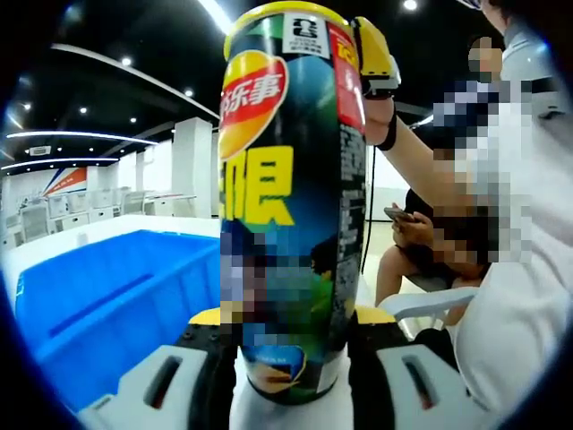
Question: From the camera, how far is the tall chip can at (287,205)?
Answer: Approximately 57 millimetres.

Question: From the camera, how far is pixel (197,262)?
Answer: Approximately 133 millimetres.

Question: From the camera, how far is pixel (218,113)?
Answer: Approximately 3781 millimetres.

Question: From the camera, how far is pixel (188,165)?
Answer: Approximately 3591 millimetres.

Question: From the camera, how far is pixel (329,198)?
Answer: Approximately 57 millimetres.

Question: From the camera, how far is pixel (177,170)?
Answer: Approximately 3643 millimetres.

